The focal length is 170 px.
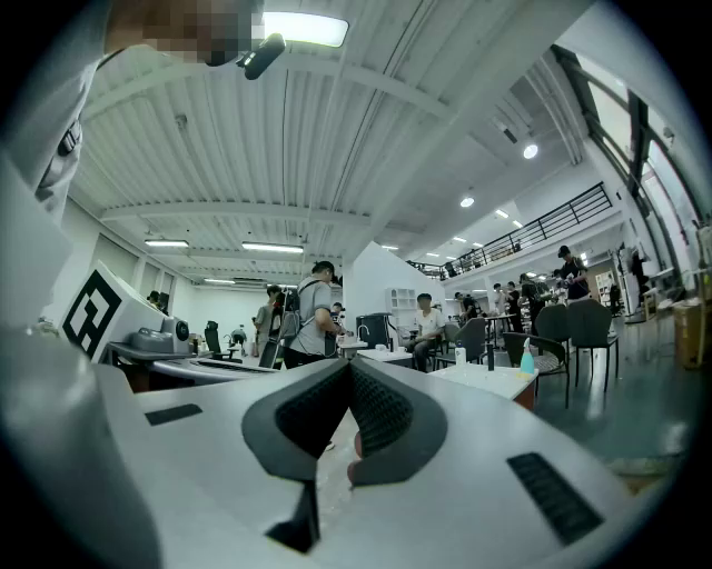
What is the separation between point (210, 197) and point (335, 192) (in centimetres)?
189.7

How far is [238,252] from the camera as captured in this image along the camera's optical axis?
374.8 centimetres

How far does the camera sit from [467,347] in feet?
4.405

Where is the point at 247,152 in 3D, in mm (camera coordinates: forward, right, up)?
(1405, -1164, 1392)

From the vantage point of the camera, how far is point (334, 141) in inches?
56.74

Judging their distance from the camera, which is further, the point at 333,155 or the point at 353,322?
the point at 353,322

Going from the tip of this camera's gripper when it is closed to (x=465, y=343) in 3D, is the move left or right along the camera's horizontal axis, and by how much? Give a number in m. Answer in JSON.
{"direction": "right", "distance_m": 1.056}

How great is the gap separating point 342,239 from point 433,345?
2.644 metres

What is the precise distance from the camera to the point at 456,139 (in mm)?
1137

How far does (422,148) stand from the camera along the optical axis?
4.509ft

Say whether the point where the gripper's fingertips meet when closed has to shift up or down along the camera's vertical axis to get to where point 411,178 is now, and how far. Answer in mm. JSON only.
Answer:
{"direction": "up", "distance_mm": 1179}

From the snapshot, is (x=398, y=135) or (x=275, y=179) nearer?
(x=398, y=135)

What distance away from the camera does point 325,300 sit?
138.2cm

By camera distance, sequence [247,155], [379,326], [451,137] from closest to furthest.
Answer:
1. [451,137]
2. [247,155]
3. [379,326]

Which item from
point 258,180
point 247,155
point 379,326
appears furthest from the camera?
point 379,326

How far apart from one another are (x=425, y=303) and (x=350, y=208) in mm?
1901

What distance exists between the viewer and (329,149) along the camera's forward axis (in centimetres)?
153.3

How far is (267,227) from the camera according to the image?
291.5 cm

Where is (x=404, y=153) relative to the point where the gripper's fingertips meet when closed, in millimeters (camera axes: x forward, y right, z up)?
(1469, 579, 1450)

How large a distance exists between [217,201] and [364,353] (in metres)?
3.095

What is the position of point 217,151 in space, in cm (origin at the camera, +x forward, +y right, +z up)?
(127.7, -150.5, 141.4)

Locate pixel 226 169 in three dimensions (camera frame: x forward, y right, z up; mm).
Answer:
(1541, -1551, 1342)

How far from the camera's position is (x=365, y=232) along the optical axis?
2924 mm

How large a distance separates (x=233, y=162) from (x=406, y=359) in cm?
300.5

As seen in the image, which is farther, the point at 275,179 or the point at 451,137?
the point at 275,179

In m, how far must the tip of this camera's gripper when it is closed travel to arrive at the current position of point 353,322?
3.883

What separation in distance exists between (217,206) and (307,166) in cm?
156.5
